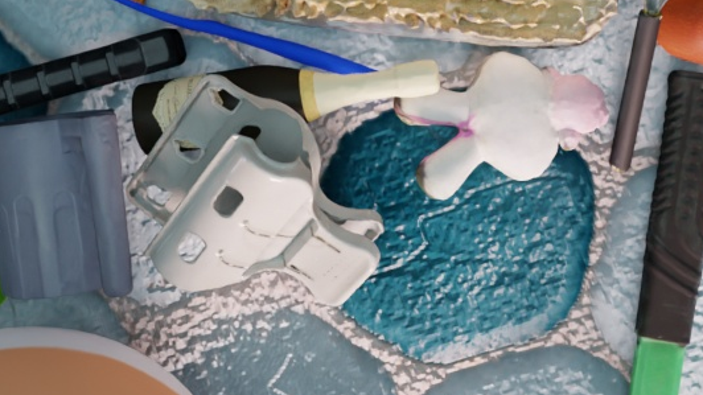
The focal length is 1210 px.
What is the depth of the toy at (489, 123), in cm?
72.0
